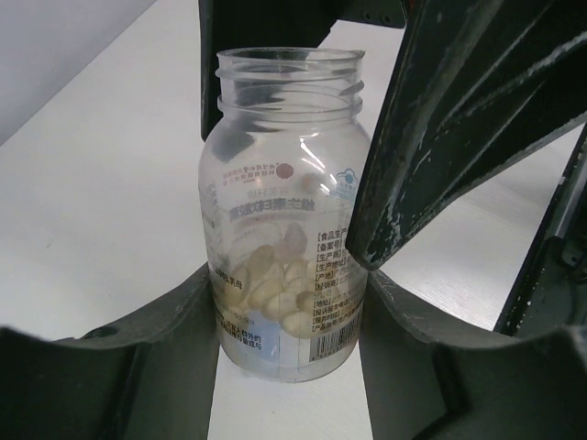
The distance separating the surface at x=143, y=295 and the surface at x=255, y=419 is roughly 20 cm.
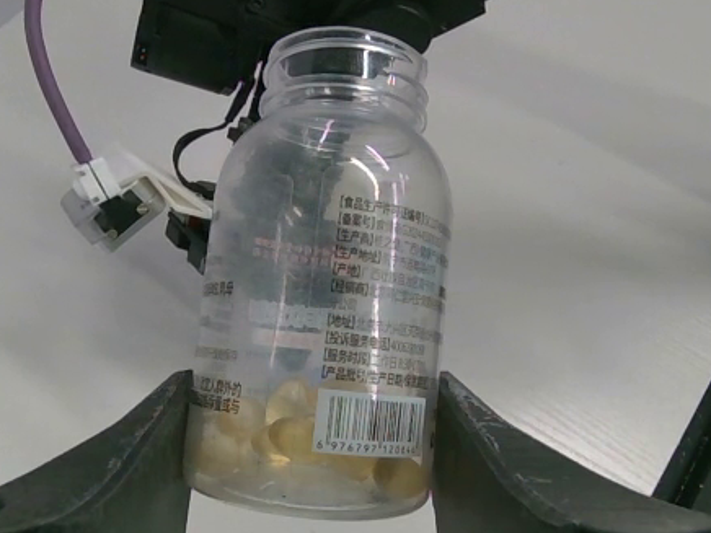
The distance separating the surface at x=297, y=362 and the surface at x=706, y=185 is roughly 53 cm.
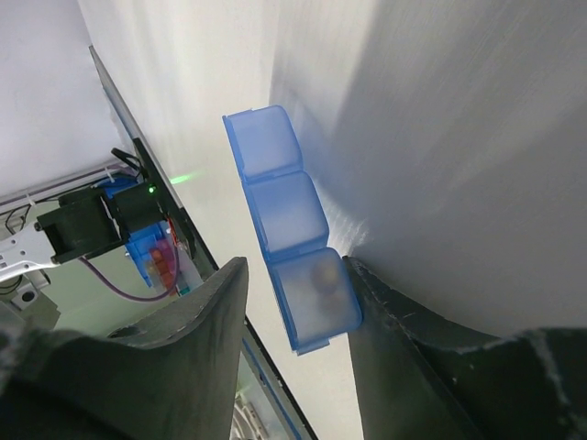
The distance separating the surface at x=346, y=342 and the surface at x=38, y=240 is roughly 44 cm.
